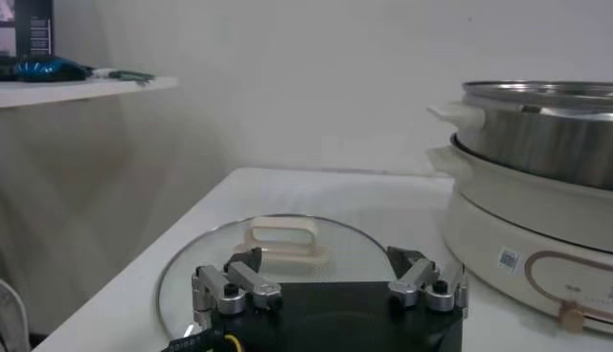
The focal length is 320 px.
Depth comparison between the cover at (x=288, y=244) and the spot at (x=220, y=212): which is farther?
The spot at (x=220, y=212).

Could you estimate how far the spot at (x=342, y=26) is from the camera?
65.3 centimetres.

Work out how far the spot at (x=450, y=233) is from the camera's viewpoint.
42.3 centimetres.

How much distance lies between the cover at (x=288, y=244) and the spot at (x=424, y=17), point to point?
53.0 centimetres.

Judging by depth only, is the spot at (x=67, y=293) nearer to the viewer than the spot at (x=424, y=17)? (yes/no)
No.

